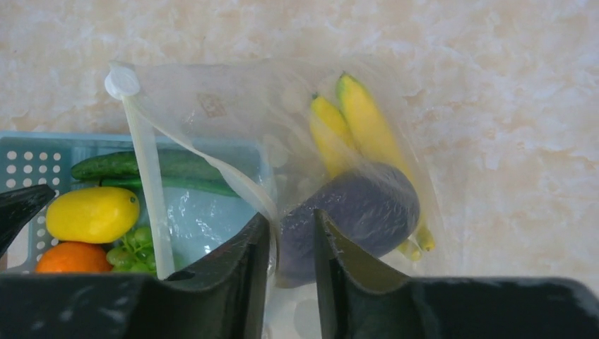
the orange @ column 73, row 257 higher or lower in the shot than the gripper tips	Lower.
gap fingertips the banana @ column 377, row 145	0.173 m.
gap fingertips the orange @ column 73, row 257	0.312 m.
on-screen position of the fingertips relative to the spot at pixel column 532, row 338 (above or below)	Above.
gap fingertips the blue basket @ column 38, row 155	0.351 m.
